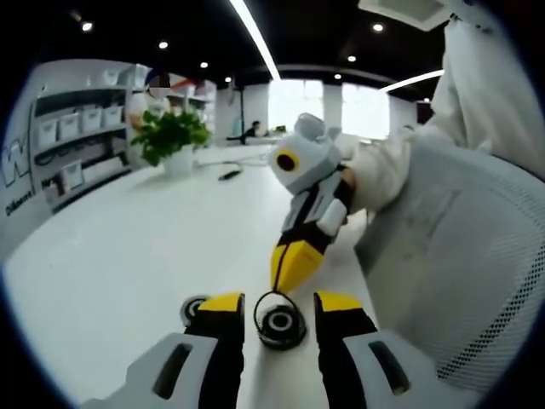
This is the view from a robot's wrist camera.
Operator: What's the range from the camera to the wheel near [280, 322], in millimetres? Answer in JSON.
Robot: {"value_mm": 132}
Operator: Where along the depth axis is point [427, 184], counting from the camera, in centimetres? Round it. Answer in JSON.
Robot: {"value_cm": 17}
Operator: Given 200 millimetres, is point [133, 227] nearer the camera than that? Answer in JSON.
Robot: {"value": false}
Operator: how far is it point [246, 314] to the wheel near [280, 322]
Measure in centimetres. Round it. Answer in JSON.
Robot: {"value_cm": 4}
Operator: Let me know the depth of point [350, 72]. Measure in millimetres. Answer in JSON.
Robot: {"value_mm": 3473}
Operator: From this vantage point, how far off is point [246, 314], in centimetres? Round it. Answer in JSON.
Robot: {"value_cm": 16}
